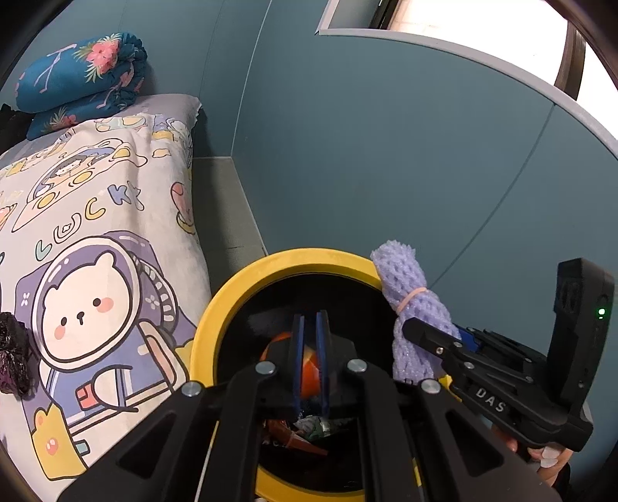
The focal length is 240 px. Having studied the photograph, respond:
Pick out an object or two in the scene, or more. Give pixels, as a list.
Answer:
- crumpled black bag [14, 355]
- purple foam net roll [409, 304]
- rolled blue floral blanket [80, 73]
- cartoon bear cover [96, 231]

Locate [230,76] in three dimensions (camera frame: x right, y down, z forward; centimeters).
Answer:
(-47.0, -111.6, 104.3)

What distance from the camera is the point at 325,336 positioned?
0.098 m

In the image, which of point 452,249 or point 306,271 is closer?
point 306,271

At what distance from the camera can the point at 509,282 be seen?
0.736 feet

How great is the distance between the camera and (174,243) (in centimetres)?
30.9

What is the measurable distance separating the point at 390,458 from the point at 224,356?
0.178 metres

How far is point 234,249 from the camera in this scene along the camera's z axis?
96.0 cm

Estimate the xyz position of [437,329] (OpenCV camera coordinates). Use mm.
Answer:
(93, 49, 150)

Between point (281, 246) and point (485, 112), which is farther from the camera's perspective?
point (281, 246)

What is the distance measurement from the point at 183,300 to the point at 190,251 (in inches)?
3.95

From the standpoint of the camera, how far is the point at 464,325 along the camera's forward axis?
29.2 centimetres

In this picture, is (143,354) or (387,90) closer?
(143,354)

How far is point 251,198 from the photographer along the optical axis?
1.136 meters

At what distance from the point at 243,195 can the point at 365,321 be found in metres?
1.118

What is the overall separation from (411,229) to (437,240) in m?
0.055

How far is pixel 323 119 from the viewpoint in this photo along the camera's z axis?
53.3 centimetres

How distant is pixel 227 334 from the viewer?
0.197 meters
